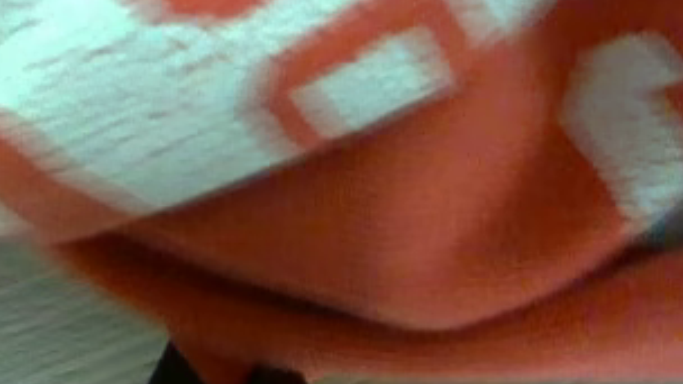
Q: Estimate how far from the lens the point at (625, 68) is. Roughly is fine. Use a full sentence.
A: The point at (625, 68) is at a depth of 11 centimeters.
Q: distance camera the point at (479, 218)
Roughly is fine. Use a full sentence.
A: The point at (479, 218) is at a depth of 11 centimeters.
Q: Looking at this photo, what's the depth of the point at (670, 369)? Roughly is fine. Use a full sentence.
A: The z-distance from the camera to the point at (670, 369) is 11 centimeters.
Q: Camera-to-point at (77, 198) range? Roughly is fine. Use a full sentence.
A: From the lens, the point at (77, 198) is about 10 centimeters away.
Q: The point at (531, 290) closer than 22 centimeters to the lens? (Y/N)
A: Y
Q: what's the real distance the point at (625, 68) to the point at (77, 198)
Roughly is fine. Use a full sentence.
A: The point at (77, 198) lies at a distance from the point at (625, 68) of about 8 centimeters.
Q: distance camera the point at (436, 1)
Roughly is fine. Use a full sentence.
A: The depth of the point at (436, 1) is 10 centimeters.
